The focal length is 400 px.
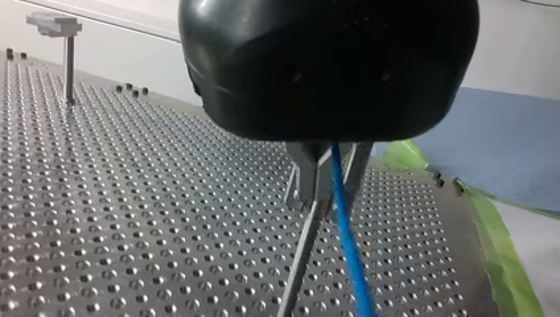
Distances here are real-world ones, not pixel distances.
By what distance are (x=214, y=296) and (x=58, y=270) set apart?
10.4 centimetres

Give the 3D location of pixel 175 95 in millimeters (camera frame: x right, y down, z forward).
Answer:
(-326, -224, 1198)

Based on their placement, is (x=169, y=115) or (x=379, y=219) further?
(x=169, y=115)

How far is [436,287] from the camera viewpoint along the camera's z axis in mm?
342

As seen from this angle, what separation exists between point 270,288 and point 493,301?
0.642ft

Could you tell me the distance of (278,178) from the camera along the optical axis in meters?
0.48

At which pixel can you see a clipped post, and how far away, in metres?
(65, 45), 0.528 metres

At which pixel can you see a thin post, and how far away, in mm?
(299, 260), 204 mm

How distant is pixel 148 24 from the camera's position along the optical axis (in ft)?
3.91

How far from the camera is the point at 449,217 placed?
489 mm

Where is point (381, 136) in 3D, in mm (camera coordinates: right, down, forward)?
(22, -8, 90)

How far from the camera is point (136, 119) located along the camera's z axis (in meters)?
0.55

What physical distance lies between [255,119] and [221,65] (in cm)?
1.4

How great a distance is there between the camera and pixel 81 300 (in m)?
0.24

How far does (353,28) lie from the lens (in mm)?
73

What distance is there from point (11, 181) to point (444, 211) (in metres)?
0.46

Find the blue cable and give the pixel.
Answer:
(348, 248)

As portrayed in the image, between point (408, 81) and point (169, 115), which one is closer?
point (408, 81)

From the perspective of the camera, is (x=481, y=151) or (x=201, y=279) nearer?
(x=201, y=279)

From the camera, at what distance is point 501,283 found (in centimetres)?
37.3
